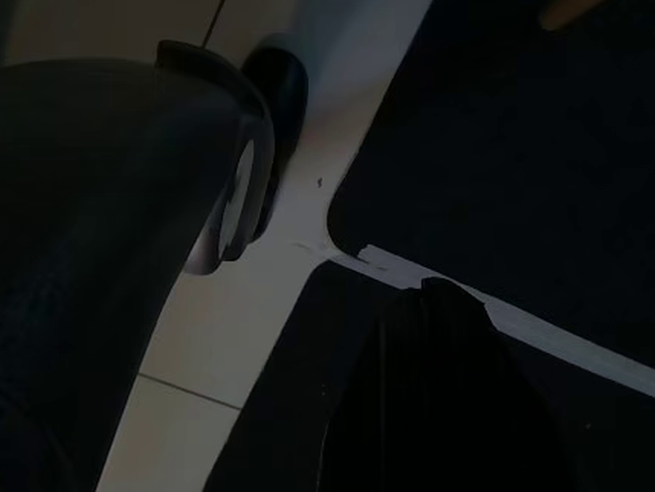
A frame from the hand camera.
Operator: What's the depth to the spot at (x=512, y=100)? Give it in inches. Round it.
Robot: It's roughly 24in from the lens.
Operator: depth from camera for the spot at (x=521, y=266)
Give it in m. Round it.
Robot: Approximately 0.67m.
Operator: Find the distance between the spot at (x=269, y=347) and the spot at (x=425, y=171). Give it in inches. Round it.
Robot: Looks like 10in.
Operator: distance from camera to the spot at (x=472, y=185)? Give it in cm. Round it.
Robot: I'd estimate 63cm.
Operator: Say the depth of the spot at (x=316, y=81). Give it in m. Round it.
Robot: The camera is 0.59m from the spot at (x=316, y=81).
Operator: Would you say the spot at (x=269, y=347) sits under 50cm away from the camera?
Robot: no
